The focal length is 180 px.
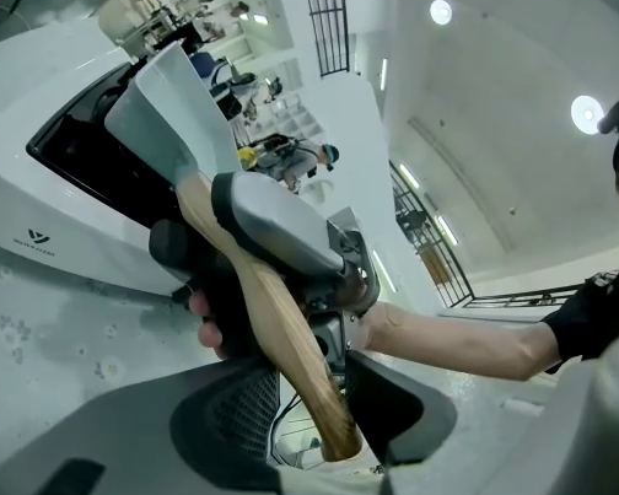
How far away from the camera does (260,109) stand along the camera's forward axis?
10.624 ft

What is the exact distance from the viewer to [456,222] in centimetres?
572.9

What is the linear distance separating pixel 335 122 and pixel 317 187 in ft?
4.872

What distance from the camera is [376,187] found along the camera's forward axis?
9.030 feet

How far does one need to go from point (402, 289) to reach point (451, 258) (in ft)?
4.980

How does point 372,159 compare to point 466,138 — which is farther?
point 466,138

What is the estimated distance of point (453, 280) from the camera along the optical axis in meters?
3.769

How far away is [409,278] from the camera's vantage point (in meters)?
4.088

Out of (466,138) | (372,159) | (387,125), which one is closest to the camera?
(372,159)

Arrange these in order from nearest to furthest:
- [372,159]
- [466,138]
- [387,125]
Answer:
[372,159]
[466,138]
[387,125]

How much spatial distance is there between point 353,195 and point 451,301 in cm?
336.6

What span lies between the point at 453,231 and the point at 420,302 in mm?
4011

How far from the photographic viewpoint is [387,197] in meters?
2.695

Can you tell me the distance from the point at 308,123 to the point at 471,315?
168.90 inches

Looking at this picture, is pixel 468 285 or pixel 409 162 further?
pixel 409 162

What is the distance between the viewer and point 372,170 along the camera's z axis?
2.827m

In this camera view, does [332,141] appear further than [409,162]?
No

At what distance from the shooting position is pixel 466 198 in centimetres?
494.2

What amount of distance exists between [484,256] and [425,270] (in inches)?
143.44

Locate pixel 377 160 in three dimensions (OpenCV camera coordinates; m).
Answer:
(1.122, -1.464, 2.856)

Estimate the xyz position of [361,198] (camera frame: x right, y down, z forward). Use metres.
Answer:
(0.791, -0.756, 2.744)

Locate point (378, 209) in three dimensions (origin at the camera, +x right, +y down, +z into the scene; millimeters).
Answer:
(1036, -580, 2672)

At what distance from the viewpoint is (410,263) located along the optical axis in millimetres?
3930
